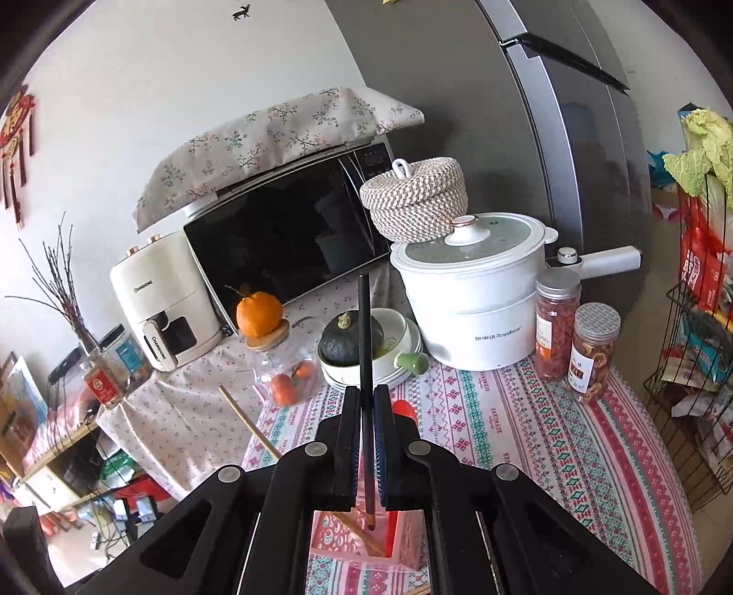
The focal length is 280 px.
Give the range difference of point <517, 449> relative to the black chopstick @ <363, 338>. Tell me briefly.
Around 131 millimetres, I think.
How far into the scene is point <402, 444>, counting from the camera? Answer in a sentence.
I'd say 77 millimetres.
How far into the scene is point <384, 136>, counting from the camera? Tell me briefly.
Roughly 527 millimetres from the viewpoint.
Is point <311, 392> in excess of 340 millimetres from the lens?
Yep
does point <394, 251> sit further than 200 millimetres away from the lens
Yep
